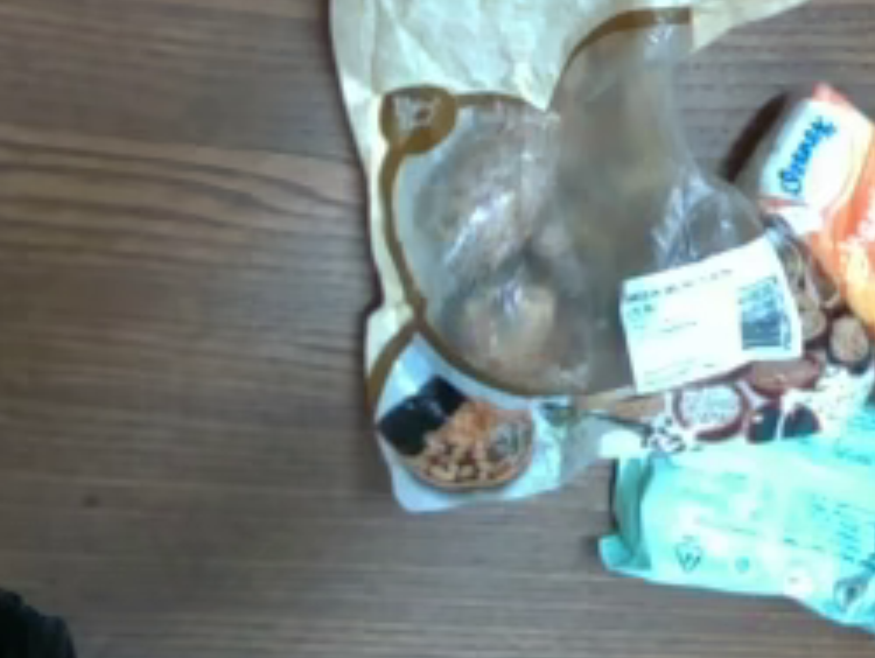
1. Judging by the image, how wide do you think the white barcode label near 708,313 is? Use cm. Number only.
3.2
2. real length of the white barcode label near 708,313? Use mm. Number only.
46
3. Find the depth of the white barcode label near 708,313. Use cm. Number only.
30.9
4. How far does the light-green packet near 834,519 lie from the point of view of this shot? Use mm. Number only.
345
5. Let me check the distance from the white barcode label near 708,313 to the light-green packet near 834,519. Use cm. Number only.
8.5
